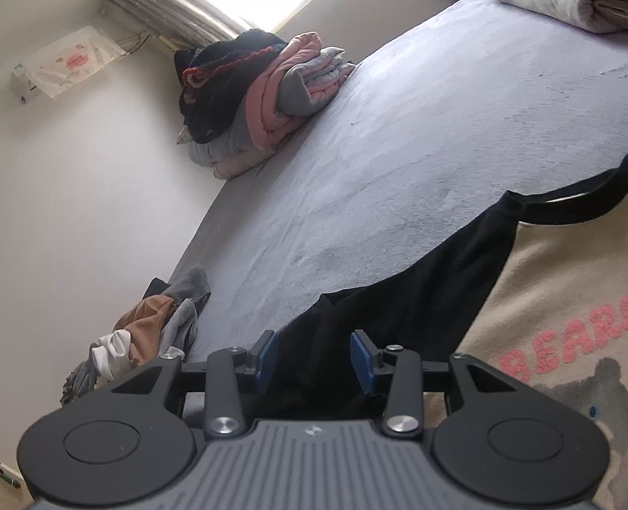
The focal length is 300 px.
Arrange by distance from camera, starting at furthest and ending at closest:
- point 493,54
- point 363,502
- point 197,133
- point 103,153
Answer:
point 103,153
point 197,133
point 493,54
point 363,502

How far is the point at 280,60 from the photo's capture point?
91.7cm

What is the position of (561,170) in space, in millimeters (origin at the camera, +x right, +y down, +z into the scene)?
(247, -87, 221)

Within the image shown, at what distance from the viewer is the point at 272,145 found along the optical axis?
3.425 ft

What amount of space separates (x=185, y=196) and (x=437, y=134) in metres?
1.847

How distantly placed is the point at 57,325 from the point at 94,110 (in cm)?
142.6

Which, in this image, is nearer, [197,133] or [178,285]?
[178,285]

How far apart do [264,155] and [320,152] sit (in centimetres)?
40.7

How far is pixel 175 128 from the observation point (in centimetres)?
196.4

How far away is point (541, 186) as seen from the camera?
23.2 centimetres

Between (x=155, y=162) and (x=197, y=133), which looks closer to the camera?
(x=197, y=133)

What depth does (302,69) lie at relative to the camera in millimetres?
903

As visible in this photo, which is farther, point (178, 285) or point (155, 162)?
point (155, 162)

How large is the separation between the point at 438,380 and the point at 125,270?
180.3cm

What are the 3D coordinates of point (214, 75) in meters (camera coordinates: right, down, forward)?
(-0.356, -0.649, 0.918)

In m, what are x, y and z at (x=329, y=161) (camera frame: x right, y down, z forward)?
(0.034, -0.206, 0.646)

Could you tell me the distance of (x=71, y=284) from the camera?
4.092 ft

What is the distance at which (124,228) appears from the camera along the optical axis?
1557mm

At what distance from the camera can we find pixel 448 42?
603 mm

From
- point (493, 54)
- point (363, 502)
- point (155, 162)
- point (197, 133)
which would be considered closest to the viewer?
point (363, 502)

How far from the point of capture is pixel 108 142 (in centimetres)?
156.8

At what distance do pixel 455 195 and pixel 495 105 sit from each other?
18.6 centimetres

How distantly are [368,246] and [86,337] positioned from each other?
159.3 cm
